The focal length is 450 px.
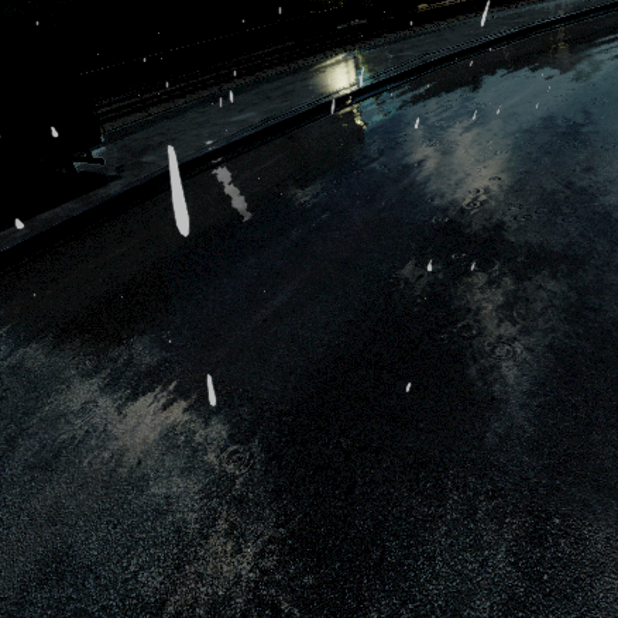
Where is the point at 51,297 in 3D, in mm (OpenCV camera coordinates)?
(-3794, -226, 6887)

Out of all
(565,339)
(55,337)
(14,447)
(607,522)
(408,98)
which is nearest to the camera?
(607,522)

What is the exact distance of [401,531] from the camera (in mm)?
3026

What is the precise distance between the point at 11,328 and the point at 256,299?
349 centimetres

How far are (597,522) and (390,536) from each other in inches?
49.0

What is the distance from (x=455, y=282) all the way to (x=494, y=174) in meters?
3.05

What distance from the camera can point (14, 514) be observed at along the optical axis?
3.88 m

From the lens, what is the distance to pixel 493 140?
8095mm

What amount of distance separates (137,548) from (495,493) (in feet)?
8.13

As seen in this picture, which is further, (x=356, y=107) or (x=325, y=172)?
(x=356, y=107)

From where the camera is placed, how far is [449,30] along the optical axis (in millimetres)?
20151

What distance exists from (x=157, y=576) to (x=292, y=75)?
2050 cm

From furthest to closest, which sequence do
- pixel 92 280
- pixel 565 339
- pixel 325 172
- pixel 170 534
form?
pixel 325 172 > pixel 92 280 > pixel 565 339 > pixel 170 534

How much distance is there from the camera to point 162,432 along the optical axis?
4.20 metres

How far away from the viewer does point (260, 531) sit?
10.7ft

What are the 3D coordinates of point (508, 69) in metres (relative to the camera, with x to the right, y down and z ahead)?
(5.87, -7.05, 12.31)

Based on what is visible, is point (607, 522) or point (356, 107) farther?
point (356, 107)

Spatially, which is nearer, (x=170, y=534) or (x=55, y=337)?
(x=170, y=534)

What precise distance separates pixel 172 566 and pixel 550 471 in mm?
2585

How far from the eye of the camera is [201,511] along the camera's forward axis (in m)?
3.49

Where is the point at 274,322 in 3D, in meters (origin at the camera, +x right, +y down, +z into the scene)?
(-0.38, 0.12, 5.11)

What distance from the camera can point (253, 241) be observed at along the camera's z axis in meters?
6.88

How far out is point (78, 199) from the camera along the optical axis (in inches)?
388
